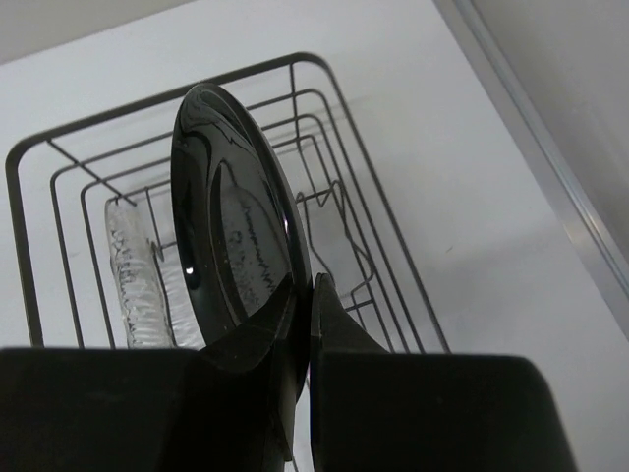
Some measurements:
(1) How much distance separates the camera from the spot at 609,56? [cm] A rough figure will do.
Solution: The spot at 609,56 is at a depth of 35 cm.
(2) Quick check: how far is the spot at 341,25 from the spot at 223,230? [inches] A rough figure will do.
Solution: As the crow flies, the spot at 341,25 to the spot at 223,230 is 13 in.
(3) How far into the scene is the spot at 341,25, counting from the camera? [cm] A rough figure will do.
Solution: Along the camera's viewing axis, the spot at 341,25 is 44 cm out.
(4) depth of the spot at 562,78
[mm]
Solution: The spot at 562,78 has a depth from the camera of 403 mm.
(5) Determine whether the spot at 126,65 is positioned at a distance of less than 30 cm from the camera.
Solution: No
